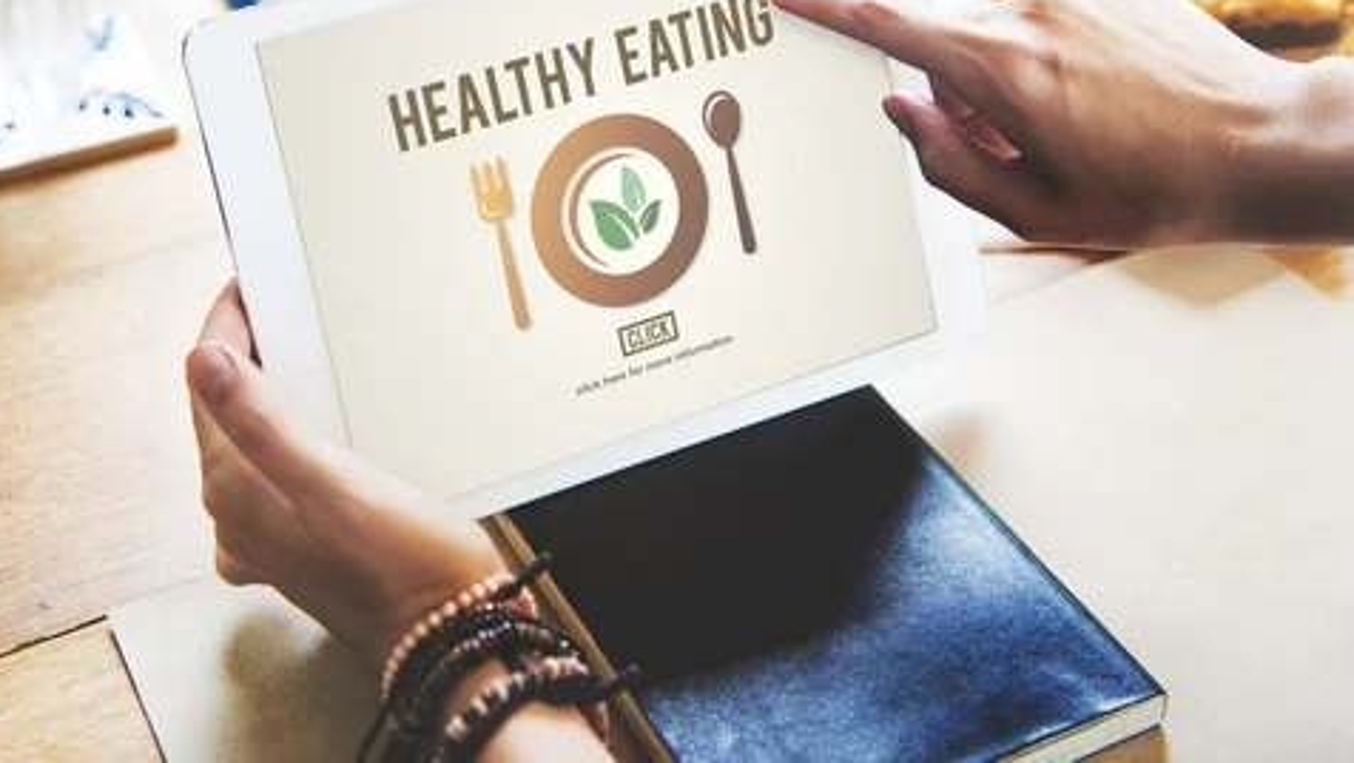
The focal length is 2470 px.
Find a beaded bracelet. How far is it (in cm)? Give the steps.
Location: (467, 661)
Endpoints: (391, 718), (553, 627)
Size in the image = √((553 - 391)² + (718 - 627)²) = 186 px
True size ≈ 5.0 cm
Distance = focal length × true size / size in the image = 2470 × 5.0 / 186 = 66.4 cm
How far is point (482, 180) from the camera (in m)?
0.73
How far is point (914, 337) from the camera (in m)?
0.77
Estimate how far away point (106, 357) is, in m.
0.82
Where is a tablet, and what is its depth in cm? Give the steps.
Location: (584, 189)
Endpoints: (237, 263), (920, 86)
Size in the image = √((920 - 237)² + (263 - 86)²) = 706 px
True size ≈ 21.1 cm
Distance = focal length × true size / size in the image = 2470 × 21.1 / 706 = 73.8 cm
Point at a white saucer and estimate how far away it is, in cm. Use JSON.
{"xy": [44, 140], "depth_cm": 90.9}
